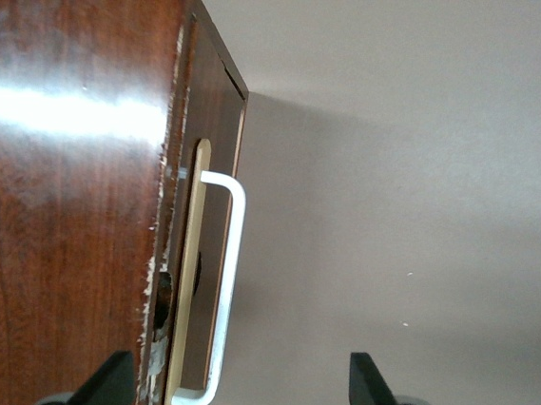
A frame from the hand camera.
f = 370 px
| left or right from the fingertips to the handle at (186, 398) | Left |
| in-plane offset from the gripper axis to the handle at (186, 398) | 0.044 metres to the left; 0.061 metres down |
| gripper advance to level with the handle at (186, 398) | 0.086 metres |
